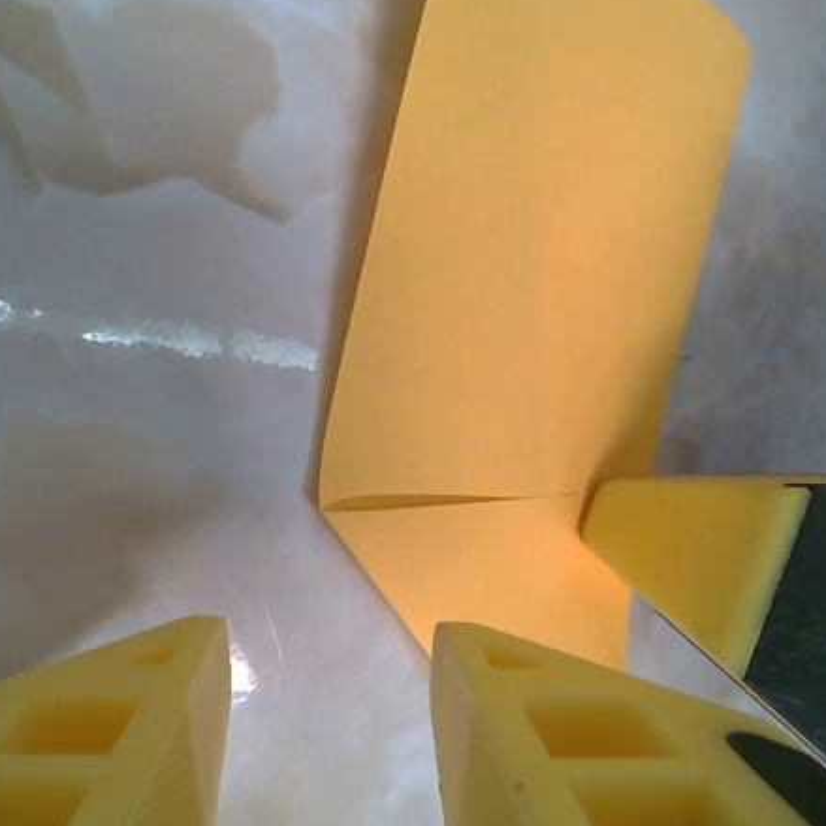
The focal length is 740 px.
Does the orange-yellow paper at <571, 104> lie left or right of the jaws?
right
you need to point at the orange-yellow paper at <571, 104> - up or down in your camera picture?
up
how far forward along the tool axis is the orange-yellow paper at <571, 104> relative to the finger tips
80 mm
